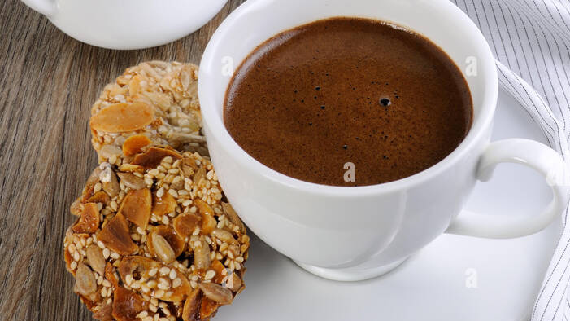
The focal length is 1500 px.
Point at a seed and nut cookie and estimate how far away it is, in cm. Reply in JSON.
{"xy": [156, 245], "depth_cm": 51.9}
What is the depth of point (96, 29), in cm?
61.9
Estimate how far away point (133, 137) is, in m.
0.545
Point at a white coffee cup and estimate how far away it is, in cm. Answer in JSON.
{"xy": [376, 208], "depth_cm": 48.9}
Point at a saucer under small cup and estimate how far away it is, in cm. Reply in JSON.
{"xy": [393, 304], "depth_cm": 53.1}
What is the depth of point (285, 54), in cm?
53.7
